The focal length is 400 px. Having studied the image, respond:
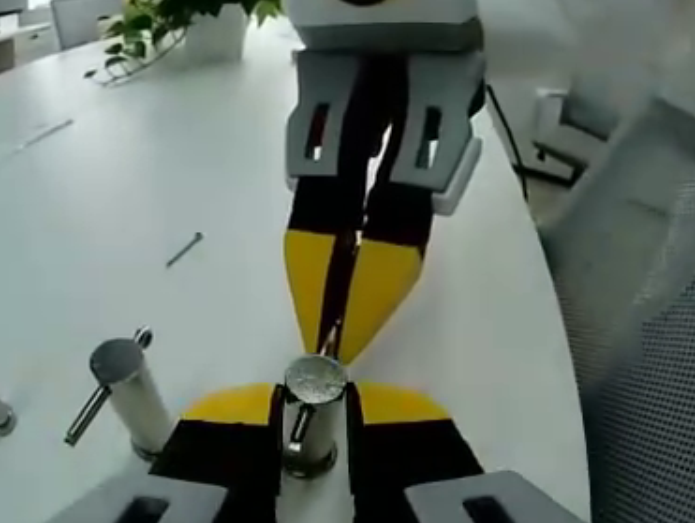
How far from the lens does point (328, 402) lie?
4.71 inches

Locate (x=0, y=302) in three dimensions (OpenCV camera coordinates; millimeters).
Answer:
(-221, 36, 184)

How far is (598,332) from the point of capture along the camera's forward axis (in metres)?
0.26

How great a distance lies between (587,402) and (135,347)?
276 mm

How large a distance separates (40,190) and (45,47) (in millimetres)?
3088

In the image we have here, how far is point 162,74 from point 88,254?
1.787 ft

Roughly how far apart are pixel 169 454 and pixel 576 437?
20.1 centimetres

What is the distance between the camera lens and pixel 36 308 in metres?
0.19

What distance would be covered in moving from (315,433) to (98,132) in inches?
17.59

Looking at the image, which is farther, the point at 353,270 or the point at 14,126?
the point at 14,126

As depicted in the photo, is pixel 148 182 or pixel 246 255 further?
pixel 148 182

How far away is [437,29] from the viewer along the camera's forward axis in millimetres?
125

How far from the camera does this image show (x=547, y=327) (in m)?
0.24

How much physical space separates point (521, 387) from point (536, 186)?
2.15 meters

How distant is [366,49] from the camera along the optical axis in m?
0.15

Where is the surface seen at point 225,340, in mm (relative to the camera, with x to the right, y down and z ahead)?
(-65, 44, 206)

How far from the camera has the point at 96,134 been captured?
1.285 feet

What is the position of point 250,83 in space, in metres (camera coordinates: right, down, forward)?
(-0.160, -0.296, 0.601)

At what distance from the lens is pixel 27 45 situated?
6.245 feet

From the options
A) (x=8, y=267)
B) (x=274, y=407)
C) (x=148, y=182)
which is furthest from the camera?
(x=148, y=182)

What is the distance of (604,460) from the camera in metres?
0.19

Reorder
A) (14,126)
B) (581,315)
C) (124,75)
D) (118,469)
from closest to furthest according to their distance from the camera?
(118,469), (581,315), (14,126), (124,75)

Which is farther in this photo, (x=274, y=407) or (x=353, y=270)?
(x=353, y=270)
